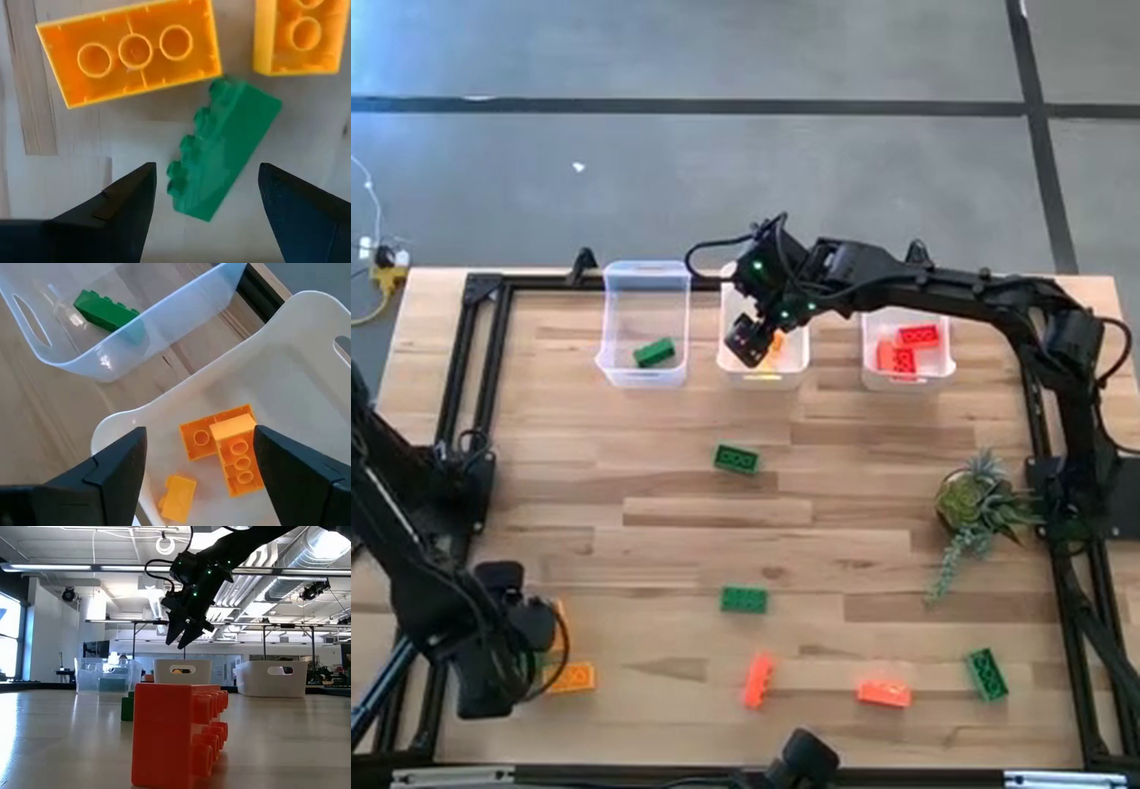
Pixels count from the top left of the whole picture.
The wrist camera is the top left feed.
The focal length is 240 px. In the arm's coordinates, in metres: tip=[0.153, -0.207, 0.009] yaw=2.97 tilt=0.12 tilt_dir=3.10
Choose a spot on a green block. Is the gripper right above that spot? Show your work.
Green block: at (222, 149)
Going straight down, the gripper lands at: (212, 175)
Gap right in the image ≈ 0.004 m
Gap up in the image ≈ 0.014 m
Image right, in the arm's axes = (cos(yaw), sin(yaw)) = (cos(2.97), sin(2.97)) = (-0.985, 0.171)
Image up, in the arm's axes = (-sin(yaw), cos(yaw)) = (-0.171, -0.985)
Move = gap right × image right + gap up × image up = 0.004 × (-0.985, 0.171) + 0.014 × (-0.171, -0.985) = (-0.006, -0.013) m
Target = tip + move = (0.153, -0.207) + (-0.006, -0.013) = (0.147, -0.220) m
Distance to move = √((-0.006)² + (-0.013)²) = 0.014 m
Lined up (within 0.02 m)? 0.014 < 0.02, so yes
